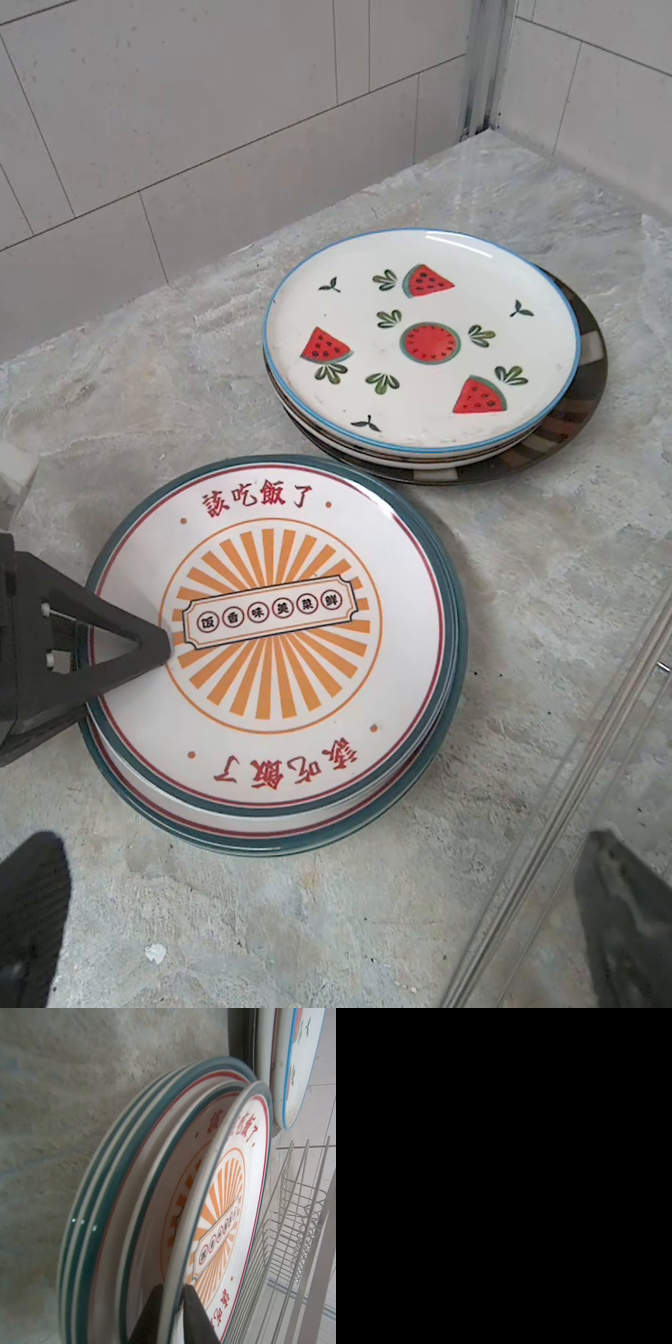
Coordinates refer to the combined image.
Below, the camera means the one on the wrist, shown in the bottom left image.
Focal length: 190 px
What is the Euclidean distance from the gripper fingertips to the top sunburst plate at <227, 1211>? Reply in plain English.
Around 7.6cm, I'd say.
